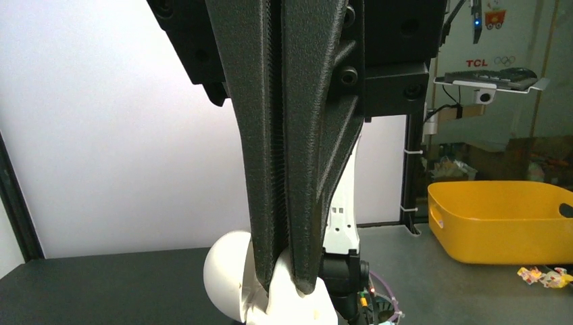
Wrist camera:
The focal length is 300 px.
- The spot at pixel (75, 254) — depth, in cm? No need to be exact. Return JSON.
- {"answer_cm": 79}
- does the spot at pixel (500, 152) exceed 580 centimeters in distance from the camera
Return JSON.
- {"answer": false}
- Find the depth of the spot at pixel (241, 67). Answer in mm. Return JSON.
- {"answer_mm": 76}
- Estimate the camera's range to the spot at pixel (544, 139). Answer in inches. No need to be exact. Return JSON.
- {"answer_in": 104}
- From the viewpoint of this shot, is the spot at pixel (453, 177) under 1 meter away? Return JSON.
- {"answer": false}
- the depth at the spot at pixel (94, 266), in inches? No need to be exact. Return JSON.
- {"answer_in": 28}
